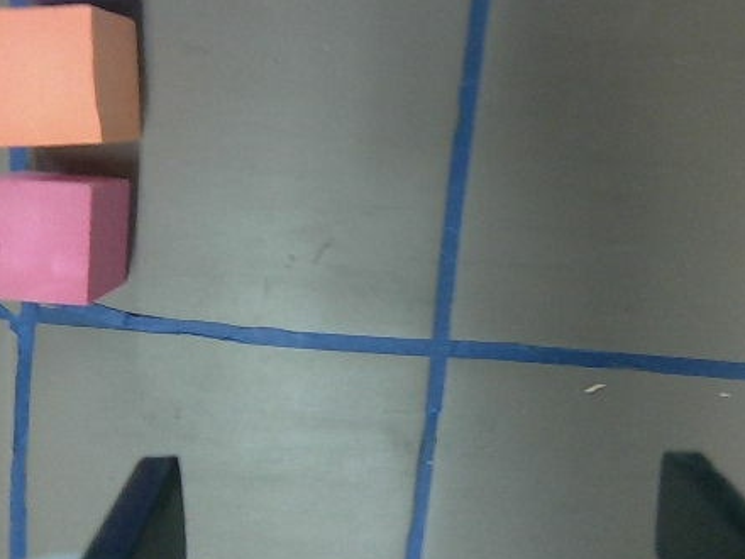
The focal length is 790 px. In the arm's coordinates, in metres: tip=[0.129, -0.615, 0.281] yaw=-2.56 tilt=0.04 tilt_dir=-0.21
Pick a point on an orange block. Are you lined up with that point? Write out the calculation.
Orange block: at (56, 68)
Going straight down, the gripper lands at: (408, 258)
Error right in the image ≈ -0.159 m
Error up in the image ≈ 0.100 m
Image right, in the arm's axes = (cos(yaw), sin(yaw)) = (cos(-2.56), sin(-2.56)) = (-0.836, -0.549)
Image up, in the arm's axes = (-sin(yaw), cos(yaw)) = (0.549, -0.836)
Move = error right × image right + error up × image up = -0.159 × (-0.836, -0.549) + 0.100 × (0.549, -0.836) = (0.188, 0.004) m
Target = tip + move = (0.129, -0.615) + (0.188, 0.004) = (0.317, -0.611) m
Distance to move = √(0.188² + 0.004²) = 0.188 m
Lined up (within 0.02 m)? 0.188 ≥ 0.02, so no
